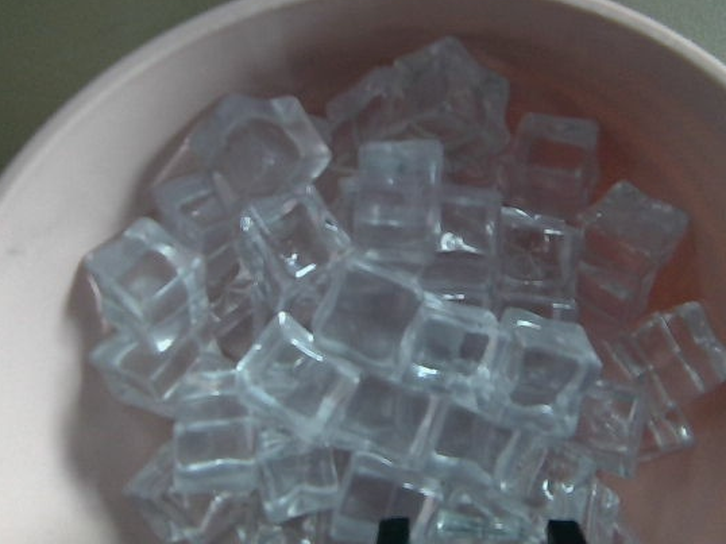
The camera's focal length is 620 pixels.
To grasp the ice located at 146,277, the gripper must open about 2.9 centimetres.
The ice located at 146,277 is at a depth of 15.7 centimetres.
